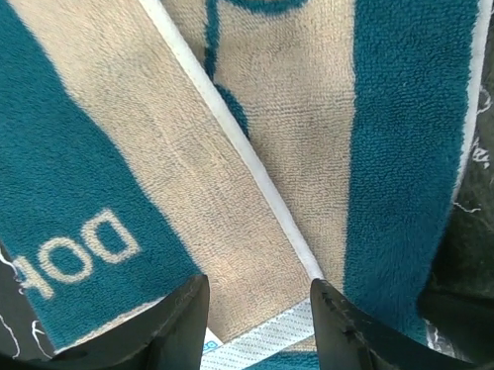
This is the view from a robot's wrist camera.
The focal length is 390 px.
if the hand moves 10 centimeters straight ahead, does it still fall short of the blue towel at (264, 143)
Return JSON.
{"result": false}
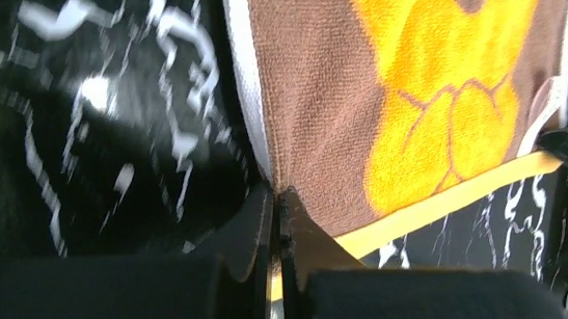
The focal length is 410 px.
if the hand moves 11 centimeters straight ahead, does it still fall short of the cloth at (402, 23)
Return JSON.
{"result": false}
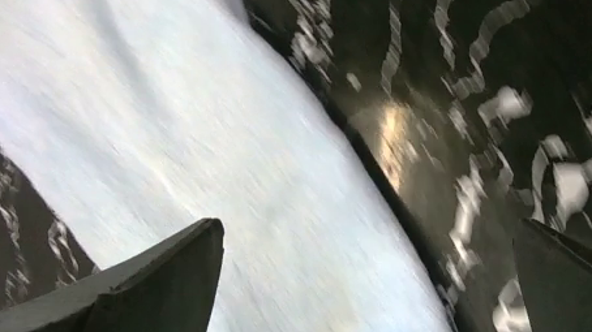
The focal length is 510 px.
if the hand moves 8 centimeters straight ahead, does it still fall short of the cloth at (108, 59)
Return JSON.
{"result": true}
